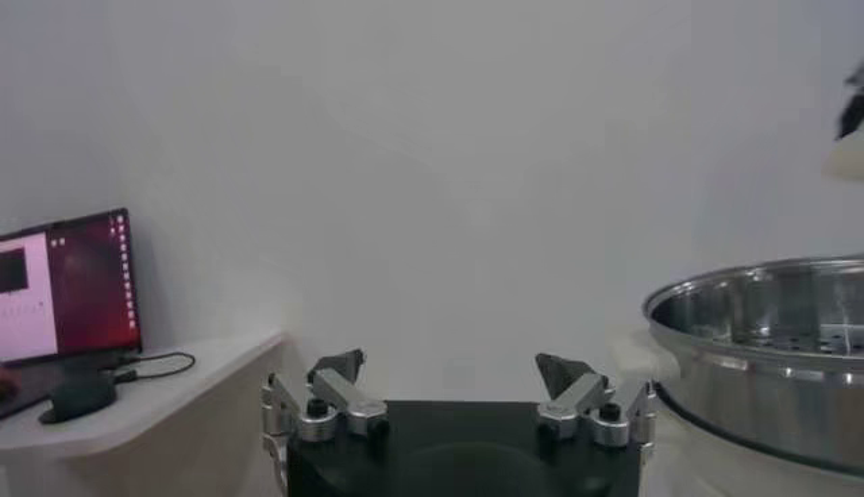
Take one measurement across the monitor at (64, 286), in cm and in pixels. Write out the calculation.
Physical size ≈ 23.7 cm
Edges: (58, 222), (71, 354)
Size in pixels = √((71 − 58)² + (354 − 222)²) = 133 px
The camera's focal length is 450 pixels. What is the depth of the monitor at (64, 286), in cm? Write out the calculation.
Distance from the camera = focal length × physical size ÷ size in pixels = 450 × 23.7 ÷ 133 = 80.2 cm
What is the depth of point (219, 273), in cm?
77.9
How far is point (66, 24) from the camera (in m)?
0.78
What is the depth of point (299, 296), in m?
0.76
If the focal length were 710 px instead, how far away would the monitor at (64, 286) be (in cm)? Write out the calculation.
Distance from the camera = focal length × physical size ÷ size in pixels = 710 × 23.7 ÷ 133 = 126.5 cm
